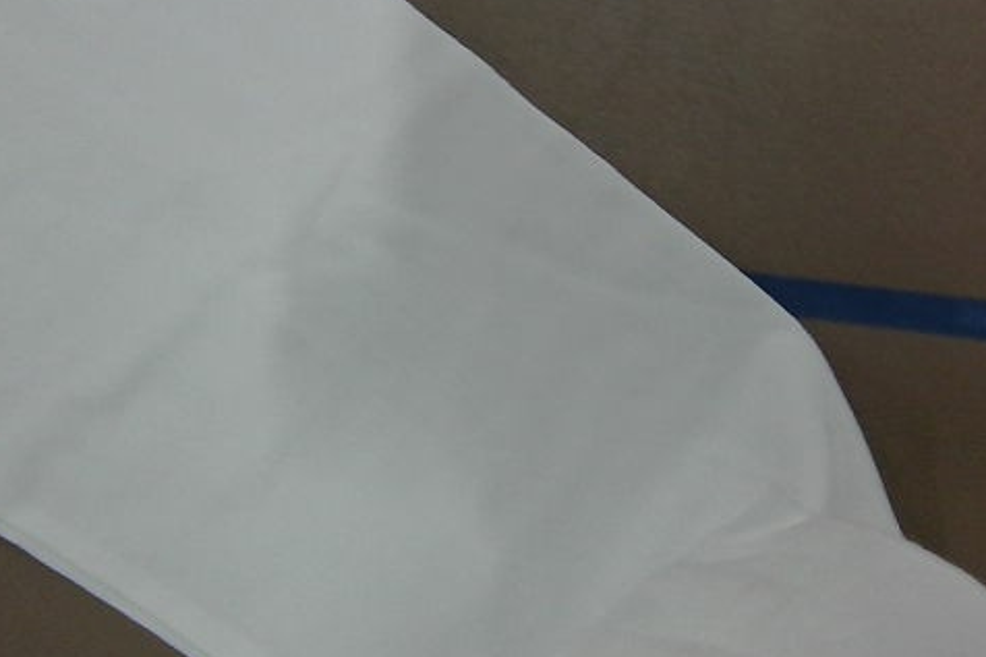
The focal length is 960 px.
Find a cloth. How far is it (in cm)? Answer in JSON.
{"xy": [179, 249], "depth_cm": 27.0}
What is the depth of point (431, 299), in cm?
26.0
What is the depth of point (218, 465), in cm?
26.2
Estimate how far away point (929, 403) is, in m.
0.24
